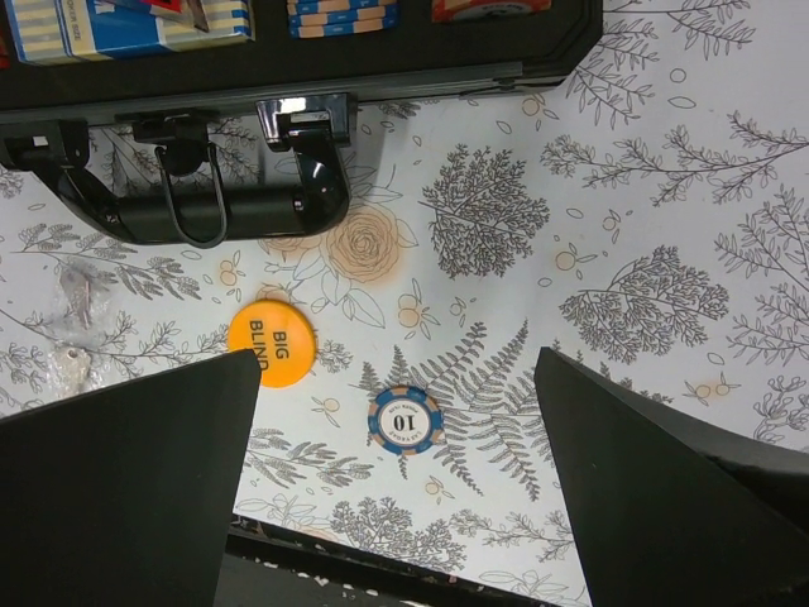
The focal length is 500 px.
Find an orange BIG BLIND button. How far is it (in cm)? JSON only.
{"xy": [271, 329], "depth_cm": 26.1}
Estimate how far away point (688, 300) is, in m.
0.233
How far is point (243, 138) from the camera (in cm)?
24.1
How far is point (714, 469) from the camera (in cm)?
6.5
